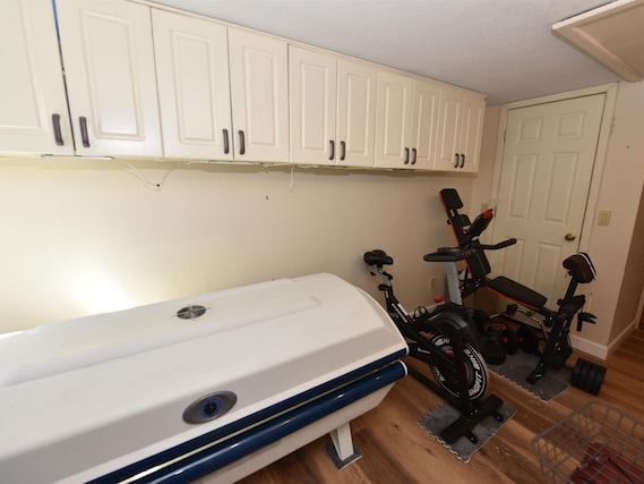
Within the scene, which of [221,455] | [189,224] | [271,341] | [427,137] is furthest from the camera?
[427,137]

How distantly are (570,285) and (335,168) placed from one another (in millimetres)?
1945

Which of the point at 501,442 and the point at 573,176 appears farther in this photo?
the point at 573,176

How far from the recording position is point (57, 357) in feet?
3.21

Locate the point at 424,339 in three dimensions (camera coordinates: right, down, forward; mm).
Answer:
(671, 631, 1849)

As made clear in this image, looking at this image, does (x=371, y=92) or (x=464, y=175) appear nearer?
(x=371, y=92)

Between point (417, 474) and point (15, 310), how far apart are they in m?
2.09

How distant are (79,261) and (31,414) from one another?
0.88 m

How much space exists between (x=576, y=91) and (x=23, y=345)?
378cm

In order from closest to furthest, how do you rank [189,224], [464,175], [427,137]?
[189,224] → [427,137] → [464,175]

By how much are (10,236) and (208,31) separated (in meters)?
1.31

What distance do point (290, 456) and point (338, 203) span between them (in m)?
1.62

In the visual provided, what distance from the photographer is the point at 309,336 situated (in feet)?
3.85

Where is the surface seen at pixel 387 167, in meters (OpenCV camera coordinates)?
(0.48, -0.54, 2.06)

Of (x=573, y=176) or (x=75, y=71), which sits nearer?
(x=75, y=71)

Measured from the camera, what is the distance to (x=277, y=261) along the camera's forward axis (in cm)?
201

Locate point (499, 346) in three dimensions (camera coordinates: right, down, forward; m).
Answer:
(1.38, 0.80, 2.20)

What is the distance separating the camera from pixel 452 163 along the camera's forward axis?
2.39 metres

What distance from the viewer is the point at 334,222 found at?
2.22 metres

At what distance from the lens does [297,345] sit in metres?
1.13

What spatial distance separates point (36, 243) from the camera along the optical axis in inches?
54.2

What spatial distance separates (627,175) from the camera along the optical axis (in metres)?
2.13

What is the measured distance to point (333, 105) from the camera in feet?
5.74
